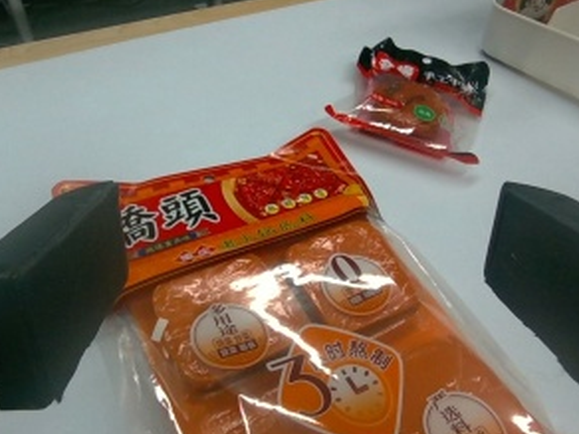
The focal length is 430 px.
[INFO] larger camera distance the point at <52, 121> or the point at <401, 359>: The point at <52, 121>
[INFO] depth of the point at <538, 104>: 0.40 metres
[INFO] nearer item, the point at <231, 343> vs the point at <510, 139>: The point at <231, 343>
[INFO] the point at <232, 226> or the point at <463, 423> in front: The point at <463, 423>
